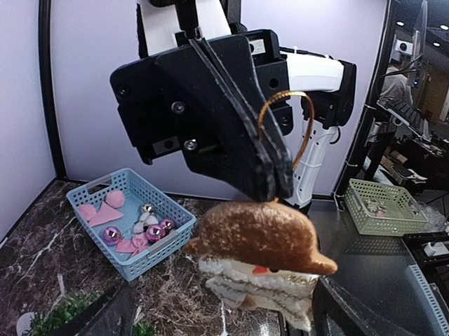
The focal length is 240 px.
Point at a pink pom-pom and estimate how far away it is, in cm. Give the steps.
Position in the image: (114, 199)
Edges: (115, 190), (115, 208)
Apparent size = 208 - 190 = 18 px
Actual size: about 4.9 cm
Distance = focal length * actual size / apparent size = 240 * 4.9 / 18 = 65.3 cm
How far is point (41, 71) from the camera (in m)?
0.569
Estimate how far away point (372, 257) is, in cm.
56.5
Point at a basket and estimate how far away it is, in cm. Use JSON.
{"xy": [139, 192], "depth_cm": 66.8}
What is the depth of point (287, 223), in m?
0.075
